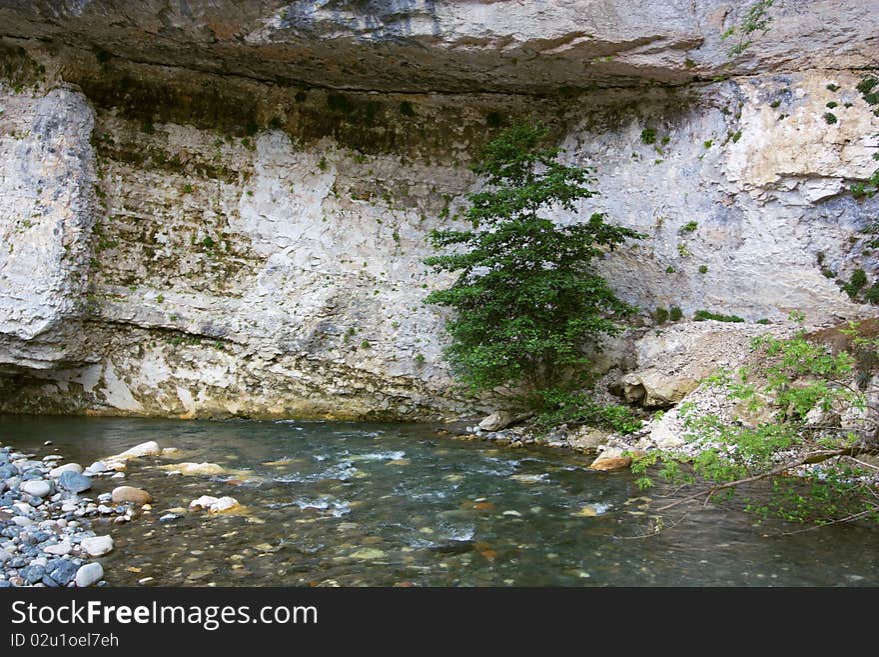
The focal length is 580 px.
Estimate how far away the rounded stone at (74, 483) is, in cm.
657.8
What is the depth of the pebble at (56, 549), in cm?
482.0
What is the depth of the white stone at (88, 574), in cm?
434.0
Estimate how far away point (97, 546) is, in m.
4.90
